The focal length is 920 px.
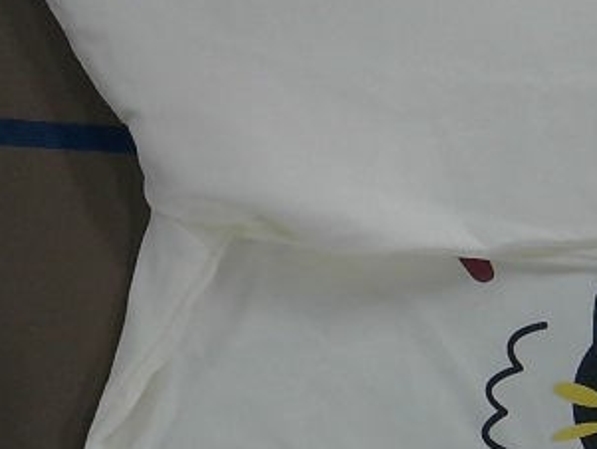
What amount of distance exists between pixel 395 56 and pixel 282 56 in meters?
0.045

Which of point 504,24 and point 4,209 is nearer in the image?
point 4,209

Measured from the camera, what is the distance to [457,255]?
13.81 inches

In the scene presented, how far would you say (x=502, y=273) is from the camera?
35.4cm

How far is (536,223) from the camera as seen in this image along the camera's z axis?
0.365m

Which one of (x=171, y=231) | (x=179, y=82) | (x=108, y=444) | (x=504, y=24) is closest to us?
(x=108, y=444)

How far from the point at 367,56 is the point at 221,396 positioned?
147 mm

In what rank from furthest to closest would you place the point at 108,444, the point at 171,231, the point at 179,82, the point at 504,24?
the point at 504,24 → the point at 179,82 → the point at 171,231 → the point at 108,444

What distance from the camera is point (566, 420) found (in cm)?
34.3

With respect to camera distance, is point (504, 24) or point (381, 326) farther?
point (504, 24)

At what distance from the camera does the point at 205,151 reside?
338 mm

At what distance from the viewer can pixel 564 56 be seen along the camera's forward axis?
39.1cm

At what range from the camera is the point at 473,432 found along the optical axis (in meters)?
0.331

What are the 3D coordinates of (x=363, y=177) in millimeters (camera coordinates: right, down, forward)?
(24, -17, 350)

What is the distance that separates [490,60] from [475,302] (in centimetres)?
10.1

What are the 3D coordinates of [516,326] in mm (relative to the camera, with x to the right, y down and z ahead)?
(81, 38, 350)

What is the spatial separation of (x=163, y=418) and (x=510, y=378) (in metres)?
0.129

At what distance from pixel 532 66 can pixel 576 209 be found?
61 mm

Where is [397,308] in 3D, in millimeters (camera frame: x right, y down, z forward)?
(36, 31, 336)

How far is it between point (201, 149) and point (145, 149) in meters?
0.021

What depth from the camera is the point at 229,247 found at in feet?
1.068

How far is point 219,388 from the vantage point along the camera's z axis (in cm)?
30.6

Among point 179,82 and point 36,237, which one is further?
point 179,82
